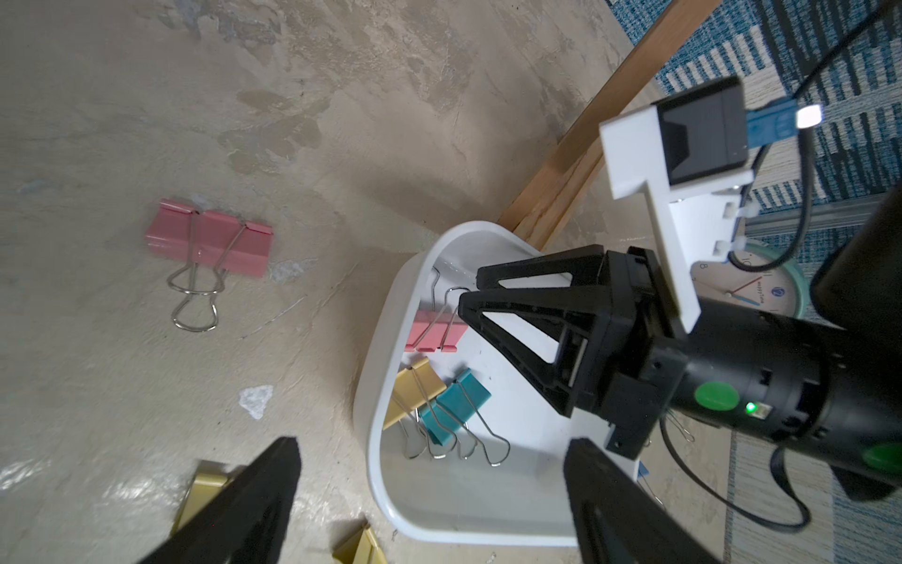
Which direction, left or right, aligns the end effector with the pink clip seen at (210, 244)?
left

How far ahead along the tool axis is the pink clip seen at (210, 244) from the TCP (cm)? Roughly is fine. Leave out the unit.
8

How far above or below the gripper's pointing line is the pink clip seen at (210, 244) in the wrist camera image (cm)? Roughly is fine. Leave out the unit. Count down as positive.
-3

